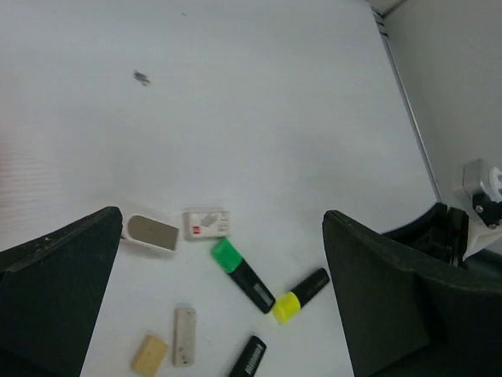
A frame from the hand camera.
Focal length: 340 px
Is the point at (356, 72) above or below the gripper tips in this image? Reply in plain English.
In the image, the point at (356, 72) is above the gripper tips.
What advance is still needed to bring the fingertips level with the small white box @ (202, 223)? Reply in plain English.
The forward distance from the fingertips along the tool axis to the small white box @ (202, 223) is 11.8 centimeters.
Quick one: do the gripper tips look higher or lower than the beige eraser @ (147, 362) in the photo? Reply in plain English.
The gripper tips are higher in the photo.
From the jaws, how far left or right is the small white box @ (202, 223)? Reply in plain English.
The TCP must translate sideways to align with the small white box @ (202, 223), by 2.9 centimeters left.
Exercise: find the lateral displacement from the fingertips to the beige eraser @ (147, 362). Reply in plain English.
The off-center distance of the beige eraser @ (147, 362) from the gripper centerline is 7.5 centimeters left.
